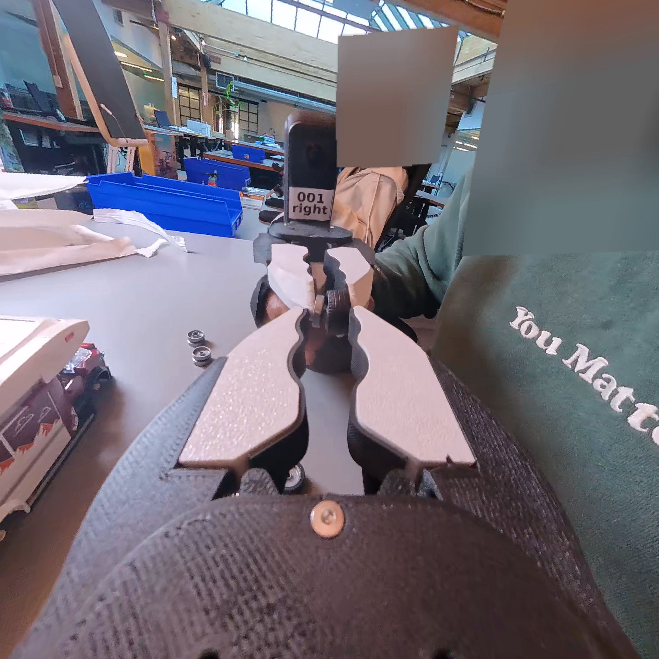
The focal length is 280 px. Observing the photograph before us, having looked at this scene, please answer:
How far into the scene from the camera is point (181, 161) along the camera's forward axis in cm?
450.9

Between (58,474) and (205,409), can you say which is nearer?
(205,409)

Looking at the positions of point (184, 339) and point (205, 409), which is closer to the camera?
point (205, 409)

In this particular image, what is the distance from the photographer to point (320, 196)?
244 millimetres

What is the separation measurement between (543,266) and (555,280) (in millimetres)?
15

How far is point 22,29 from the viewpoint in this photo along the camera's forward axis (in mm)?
3398

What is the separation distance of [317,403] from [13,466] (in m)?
0.194

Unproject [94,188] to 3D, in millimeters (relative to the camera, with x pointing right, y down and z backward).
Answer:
(-485, -291, -572)

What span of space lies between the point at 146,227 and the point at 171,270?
0.216 metres

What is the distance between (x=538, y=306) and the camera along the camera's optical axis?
0.190m

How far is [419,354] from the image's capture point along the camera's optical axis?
0.096 m

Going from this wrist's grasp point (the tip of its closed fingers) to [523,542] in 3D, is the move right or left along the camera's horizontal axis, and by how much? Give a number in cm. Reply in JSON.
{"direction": "right", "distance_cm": 3.6}

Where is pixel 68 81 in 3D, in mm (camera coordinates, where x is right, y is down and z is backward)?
(-3419, -3248, -3616)

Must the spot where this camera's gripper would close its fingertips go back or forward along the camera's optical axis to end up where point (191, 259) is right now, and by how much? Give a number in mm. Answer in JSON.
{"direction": "forward", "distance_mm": 347}

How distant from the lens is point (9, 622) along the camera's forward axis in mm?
124

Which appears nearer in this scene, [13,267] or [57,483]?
[57,483]

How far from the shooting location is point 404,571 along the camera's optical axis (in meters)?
0.044

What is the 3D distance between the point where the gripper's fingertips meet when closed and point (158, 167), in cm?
139.8

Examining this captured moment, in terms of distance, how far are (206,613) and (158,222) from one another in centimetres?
75.8

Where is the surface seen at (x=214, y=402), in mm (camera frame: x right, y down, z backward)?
(-32, 20, -77)

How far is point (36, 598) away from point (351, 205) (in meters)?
1.103

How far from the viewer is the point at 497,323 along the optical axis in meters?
0.214

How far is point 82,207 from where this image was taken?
0.662 meters

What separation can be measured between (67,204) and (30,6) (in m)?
5.605

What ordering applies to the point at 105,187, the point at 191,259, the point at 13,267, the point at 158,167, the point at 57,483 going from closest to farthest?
the point at 57,483 → the point at 13,267 → the point at 191,259 → the point at 105,187 → the point at 158,167

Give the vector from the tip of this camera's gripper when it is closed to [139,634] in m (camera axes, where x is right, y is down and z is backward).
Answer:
(-0.026, 0.051, 0.106)

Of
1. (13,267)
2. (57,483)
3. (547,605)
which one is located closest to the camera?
(547,605)
